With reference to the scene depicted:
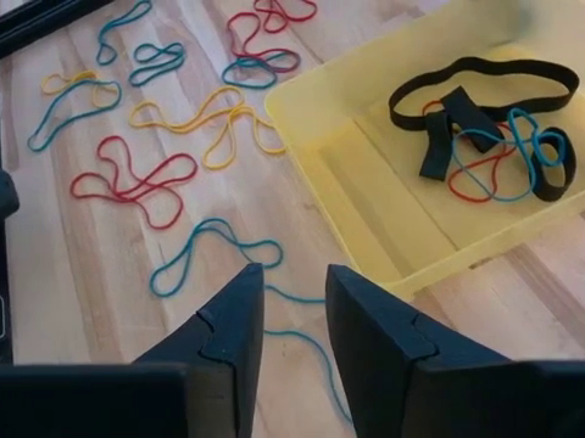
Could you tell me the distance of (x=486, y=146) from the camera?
315 millimetres

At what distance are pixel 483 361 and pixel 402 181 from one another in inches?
11.14

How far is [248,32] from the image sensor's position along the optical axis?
460 mm

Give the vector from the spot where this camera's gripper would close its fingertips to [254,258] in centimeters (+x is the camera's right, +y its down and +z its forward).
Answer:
(-3.5, 1.5, 21.5)

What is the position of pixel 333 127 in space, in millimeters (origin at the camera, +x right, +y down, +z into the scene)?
(37, -84, 366)

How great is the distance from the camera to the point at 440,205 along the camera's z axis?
1.039 ft

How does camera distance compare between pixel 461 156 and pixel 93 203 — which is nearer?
pixel 461 156

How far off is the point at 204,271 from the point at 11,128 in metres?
0.34

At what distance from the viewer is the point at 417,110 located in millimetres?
359

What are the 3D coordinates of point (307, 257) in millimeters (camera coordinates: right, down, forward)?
(11, 30, 317)

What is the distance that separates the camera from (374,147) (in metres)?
0.35

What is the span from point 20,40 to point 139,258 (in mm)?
434

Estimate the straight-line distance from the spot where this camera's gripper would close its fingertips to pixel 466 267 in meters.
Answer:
0.21

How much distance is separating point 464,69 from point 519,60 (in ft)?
0.14

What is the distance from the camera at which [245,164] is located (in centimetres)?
37.1

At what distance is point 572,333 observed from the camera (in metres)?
0.26

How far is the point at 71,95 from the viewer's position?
1.542 ft

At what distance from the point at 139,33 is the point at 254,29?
16.1cm

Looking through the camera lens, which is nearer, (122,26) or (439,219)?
(439,219)

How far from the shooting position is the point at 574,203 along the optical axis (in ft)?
0.87

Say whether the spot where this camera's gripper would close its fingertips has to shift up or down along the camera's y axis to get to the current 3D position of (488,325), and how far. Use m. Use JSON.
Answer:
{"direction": "down", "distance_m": 0.053}

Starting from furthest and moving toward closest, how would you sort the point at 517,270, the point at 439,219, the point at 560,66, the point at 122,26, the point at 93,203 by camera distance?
1. the point at 122,26
2. the point at 93,203
3. the point at 560,66
4. the point at 439,219
5. the point at 517,270

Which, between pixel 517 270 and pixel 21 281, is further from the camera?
pixel 21 281

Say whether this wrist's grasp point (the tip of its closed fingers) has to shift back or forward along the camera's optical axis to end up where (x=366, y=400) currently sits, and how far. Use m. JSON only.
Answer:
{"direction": "back", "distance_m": 0.030}

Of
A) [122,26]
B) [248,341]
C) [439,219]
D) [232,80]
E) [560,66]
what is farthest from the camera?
[122,26]

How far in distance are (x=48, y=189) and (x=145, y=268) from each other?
0.17 meters

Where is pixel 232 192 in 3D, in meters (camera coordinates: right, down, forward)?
(-0.055, -0.024, 0.359)
